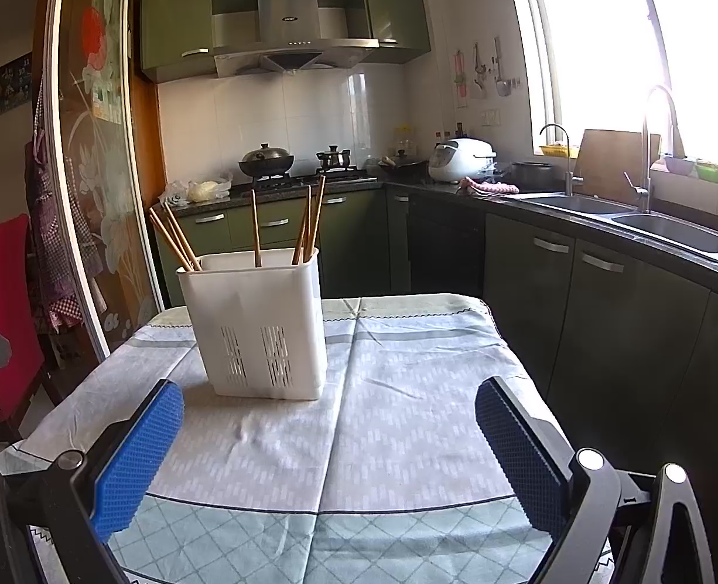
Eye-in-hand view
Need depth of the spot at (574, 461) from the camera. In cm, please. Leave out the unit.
6.8
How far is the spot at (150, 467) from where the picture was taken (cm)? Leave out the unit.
8.0
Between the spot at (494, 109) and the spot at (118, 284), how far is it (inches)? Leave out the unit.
77.5
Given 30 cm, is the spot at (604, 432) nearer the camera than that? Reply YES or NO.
NO
